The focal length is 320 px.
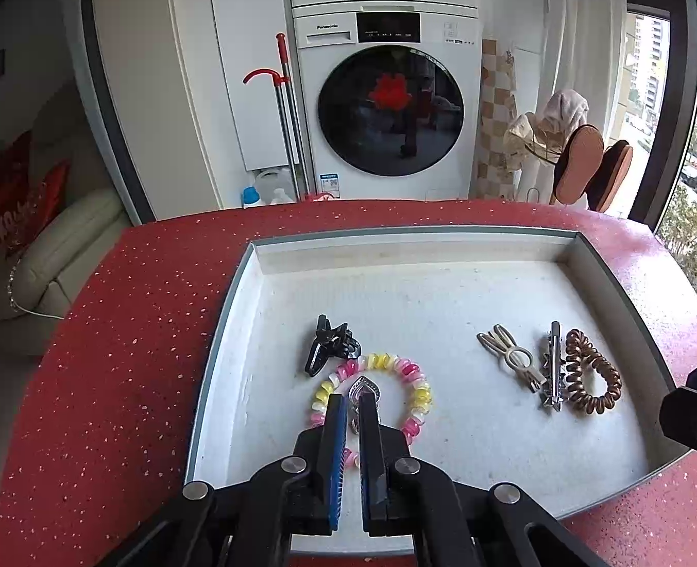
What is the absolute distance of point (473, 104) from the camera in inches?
36.63

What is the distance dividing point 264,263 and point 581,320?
0.260 m

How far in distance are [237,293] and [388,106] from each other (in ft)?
3.205

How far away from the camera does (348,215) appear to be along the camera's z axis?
1.092 feet

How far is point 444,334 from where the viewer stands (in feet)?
0.663

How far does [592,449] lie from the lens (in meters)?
0.128

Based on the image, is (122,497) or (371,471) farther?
(122,497)

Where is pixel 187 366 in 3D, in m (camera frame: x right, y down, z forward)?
(-0.118, 0.057, 0.205)

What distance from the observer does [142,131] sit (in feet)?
2.353

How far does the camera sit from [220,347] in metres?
0.175

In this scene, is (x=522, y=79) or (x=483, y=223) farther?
(x=522, y=79)

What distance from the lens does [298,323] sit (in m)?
0.220

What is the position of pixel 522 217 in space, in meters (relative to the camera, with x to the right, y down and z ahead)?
(0.192, -0.078, 0.311)

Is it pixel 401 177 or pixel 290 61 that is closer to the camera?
pixel 290 61

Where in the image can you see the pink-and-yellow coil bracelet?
(415,381)

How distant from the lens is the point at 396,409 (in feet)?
0.542

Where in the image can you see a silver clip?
(360,388)

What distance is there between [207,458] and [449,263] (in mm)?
224

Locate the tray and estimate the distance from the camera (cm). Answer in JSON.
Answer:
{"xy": [227, 330], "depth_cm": 18.9}

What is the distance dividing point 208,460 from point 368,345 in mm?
120
